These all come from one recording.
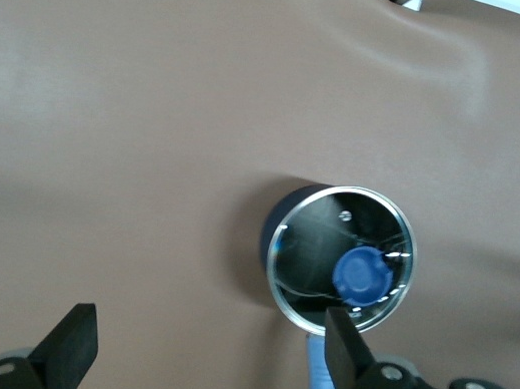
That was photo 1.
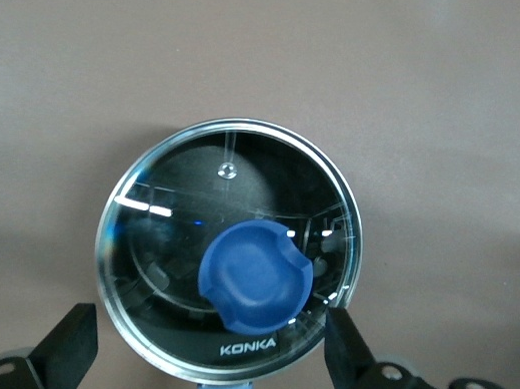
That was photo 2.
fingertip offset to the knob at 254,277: Right 20 millimeters, then up 9 millimeters, then forward 38 millimeters
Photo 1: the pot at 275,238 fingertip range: 256 millimeters
